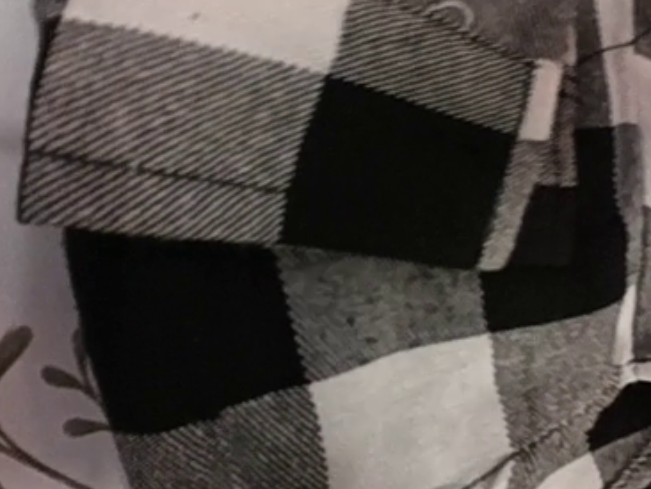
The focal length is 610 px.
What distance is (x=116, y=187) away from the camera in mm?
71

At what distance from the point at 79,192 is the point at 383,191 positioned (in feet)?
0.15

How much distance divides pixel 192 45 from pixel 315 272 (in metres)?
0.04

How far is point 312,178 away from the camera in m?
0.09

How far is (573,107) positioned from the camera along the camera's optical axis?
117 millimetres

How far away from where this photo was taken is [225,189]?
81 mm

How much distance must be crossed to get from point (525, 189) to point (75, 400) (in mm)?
87

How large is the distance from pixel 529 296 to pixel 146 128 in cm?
7.9

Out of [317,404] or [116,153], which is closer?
[116,153]

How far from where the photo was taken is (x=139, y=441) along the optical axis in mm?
84

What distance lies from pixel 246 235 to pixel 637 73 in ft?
0.33

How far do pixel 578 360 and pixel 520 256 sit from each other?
3.0cm

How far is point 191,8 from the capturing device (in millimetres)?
75

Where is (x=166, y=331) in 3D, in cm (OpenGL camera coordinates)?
(-2.3, -1.2, -8.3)

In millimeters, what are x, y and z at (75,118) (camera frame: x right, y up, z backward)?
(-30, 15, -67)

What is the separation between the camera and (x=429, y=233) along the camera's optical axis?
0.331 feet

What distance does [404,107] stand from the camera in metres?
0.09

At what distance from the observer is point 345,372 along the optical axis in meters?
0.10

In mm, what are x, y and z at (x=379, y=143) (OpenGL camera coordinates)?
(8, 16, -92)

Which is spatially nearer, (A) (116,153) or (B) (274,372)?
(A) (116,153)
